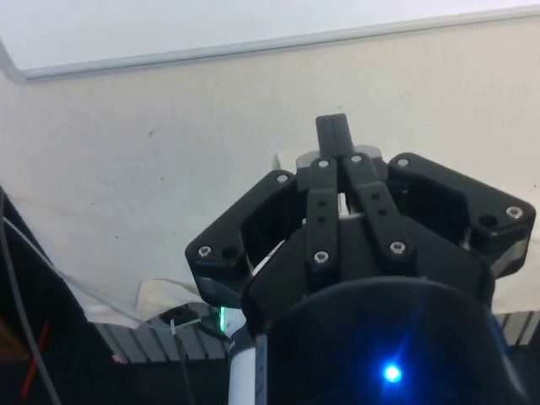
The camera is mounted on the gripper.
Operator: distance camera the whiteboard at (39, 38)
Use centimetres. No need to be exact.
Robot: Approximately 52 centimeters
